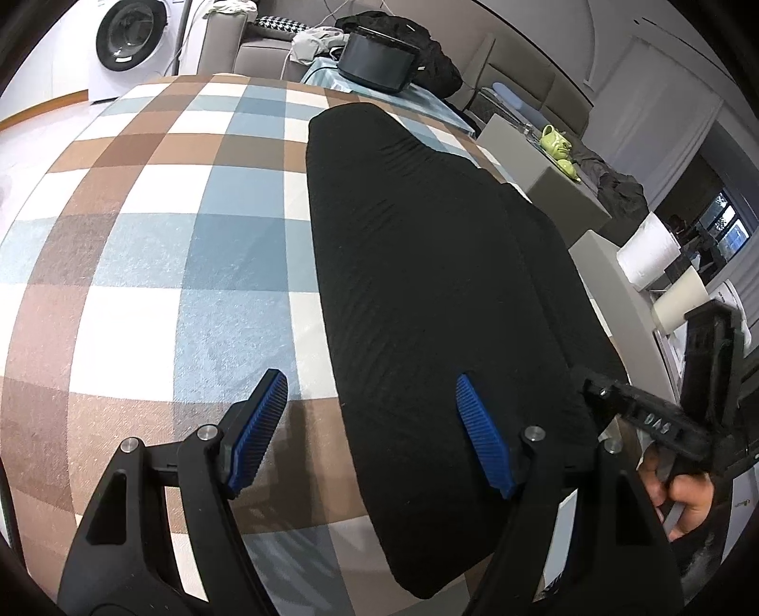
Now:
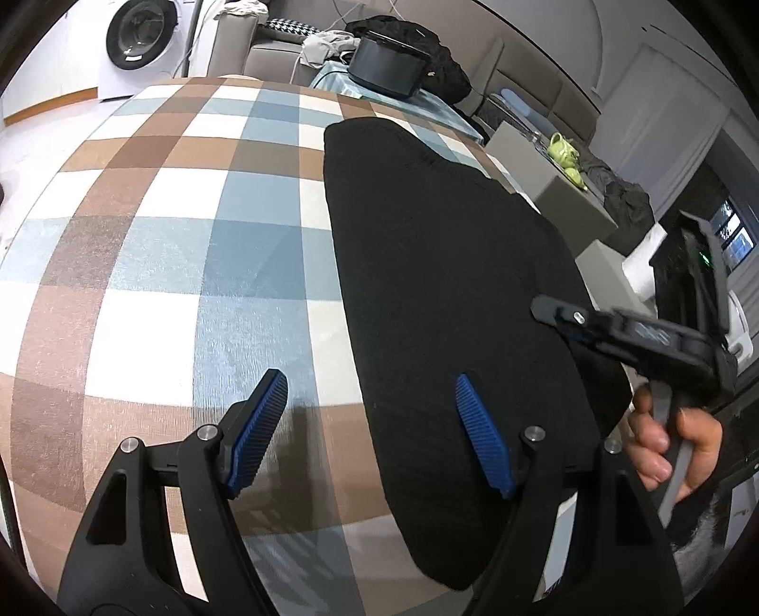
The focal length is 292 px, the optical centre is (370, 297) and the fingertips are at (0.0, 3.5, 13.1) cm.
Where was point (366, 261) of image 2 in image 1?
[349, 251]
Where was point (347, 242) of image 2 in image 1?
[331, 233]
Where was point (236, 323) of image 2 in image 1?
[217, 317]
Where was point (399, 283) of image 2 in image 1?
[383, 272]
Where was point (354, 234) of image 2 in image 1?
[338, 225]
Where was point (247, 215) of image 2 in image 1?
[230, 209]
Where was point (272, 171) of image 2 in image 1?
[256, 165]
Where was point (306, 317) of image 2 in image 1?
[288, 309]
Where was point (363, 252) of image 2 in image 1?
[346, 242]
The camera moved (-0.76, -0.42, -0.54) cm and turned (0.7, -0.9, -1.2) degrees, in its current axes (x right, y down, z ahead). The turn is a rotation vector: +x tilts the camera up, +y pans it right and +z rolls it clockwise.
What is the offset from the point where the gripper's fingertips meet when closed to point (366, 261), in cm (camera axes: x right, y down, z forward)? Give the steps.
Same point in image 1: (349, 251)
Lens distortion: small
With the camera's turn undone = (349, 251) rotated by (-0.7, 0.9, 1.2) degrees = (355, 254)
Disparity in x = 355 - 366 = -11 px
Pixels from centre = 355 - 370 = -15 px
Depth = (focal length × move right - pixels from centre × move ahead) / disparity = (292 × (-0.76) - (-15) × (-0.54)) / (-11) = (-221.92 - 8.1) / (-11) = -230.02 / (-11) = 20.9 cm
Right of the camera = (x - centre x) × depth / focal length = (366 - 370) × 20.9 / 292 = -0.3 cm
Down from the camera = (y - centre y) × depth / focal length = (261 - 297) × 20.9 / 292 = -2.6 cm
From the fingertips = (right, down, depth) - fingertips = (-0.3, -2.6, 20.9) - (0.0, 3.5, 13.1) = (-0.3, -6.1, 7.8) cm
If I closed now, would that point be between the fingertips? no
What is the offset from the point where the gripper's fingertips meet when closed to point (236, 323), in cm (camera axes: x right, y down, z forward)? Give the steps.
Same point in image 1: (217, 317)
Lens distortion: too large to triangulate
Estimated depth ≈ 16.1 cm
Right of the camera ≈ -8.0 cm
Down from the camera ≈ 1.6 cm
From the fingertips = (right, down, depth) - fingertips = (-8.0, 1.6, 16.1) - (0.0, 3.5, 13.1) = (-8.0, -1.9, 3.0) cm
If I closed now, would that point be between the fingertips? no
